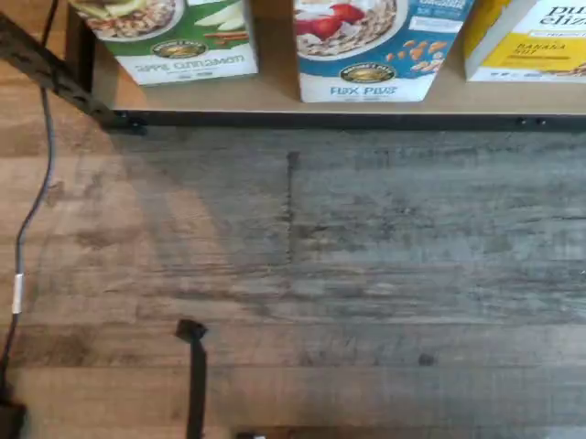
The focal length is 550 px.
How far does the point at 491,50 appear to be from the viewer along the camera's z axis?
491mm

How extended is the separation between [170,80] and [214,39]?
0.337 feet

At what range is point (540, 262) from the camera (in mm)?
628

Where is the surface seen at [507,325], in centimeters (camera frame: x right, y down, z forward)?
(23.3, 10.8, 62.5)

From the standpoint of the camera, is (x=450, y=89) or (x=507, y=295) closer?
(x=450, y=89)

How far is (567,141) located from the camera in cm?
63.7

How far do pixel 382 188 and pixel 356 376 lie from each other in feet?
0.71

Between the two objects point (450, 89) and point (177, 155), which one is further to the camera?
point (177, 155)

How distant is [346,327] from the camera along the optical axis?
2.077 feet

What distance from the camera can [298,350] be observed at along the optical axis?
63.4 cm

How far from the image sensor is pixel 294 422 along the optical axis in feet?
2.06

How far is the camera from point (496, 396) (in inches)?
24.44

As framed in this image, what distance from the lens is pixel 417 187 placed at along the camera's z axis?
25.21 inches

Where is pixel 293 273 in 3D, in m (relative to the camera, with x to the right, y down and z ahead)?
(-0.009, 0.052, 0.640)

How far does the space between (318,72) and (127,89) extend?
0.711ft

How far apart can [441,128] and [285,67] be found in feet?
0.63

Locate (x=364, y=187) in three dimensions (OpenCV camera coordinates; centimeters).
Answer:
(7.5, -5.0, 64.3)

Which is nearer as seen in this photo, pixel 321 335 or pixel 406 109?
pixel 406 109

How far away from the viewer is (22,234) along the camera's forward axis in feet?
2.17

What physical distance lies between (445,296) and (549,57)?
0.897ft

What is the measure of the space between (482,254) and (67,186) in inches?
19.38
